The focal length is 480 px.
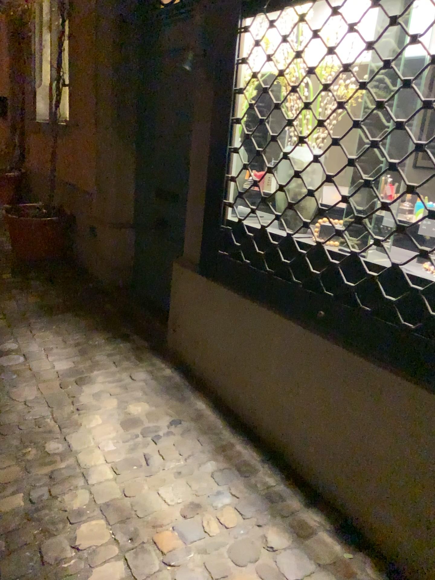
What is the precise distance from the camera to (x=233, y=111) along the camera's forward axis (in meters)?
2.13

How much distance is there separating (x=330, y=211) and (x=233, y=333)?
2.62 feet

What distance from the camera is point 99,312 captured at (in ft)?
10.3

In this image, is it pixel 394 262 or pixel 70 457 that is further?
pixel 70 457

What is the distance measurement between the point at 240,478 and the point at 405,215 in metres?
1.15

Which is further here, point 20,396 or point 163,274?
point 163,274

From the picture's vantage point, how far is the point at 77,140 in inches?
151

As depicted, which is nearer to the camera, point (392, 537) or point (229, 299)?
point (392, 537)

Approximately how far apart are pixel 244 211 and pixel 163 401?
981 mm

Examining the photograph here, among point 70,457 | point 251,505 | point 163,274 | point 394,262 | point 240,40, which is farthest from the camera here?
point 163,274

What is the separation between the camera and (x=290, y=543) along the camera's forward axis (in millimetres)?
1602

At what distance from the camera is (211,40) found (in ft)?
7.08

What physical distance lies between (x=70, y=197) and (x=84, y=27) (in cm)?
129

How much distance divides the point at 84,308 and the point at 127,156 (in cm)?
110

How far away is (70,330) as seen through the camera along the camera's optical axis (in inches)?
113

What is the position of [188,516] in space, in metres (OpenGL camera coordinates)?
(-0.10, -0.81, -1.66)

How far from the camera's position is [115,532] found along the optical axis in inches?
62.1

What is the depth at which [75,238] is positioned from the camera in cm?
398

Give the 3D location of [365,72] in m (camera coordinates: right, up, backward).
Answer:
(0.49, 0.70, -1.59)

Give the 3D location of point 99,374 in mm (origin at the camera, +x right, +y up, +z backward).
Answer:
(-597, -460, -2455)

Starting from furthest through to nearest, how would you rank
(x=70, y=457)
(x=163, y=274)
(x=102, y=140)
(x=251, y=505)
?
(x=102, y=140), (x=163, y=274), (x=70, y=457), (x=251, y=505)

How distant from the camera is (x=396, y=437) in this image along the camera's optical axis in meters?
1.55

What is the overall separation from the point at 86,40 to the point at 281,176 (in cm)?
254
